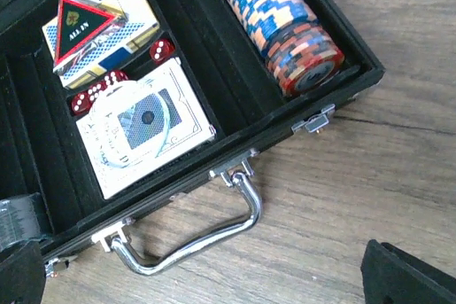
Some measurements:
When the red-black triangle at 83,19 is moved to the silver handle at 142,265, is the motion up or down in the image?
down

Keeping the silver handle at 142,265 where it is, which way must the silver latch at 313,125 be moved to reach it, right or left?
left

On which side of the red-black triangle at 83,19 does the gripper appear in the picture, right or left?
right

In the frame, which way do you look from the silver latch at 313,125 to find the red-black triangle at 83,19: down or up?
up

